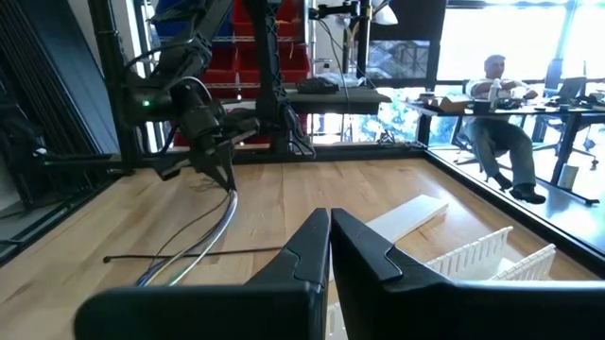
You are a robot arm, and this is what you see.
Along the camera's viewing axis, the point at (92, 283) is 0.35 metres out.
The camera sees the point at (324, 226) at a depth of 0.09 metres.
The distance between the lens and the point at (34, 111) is 1.58 metres.
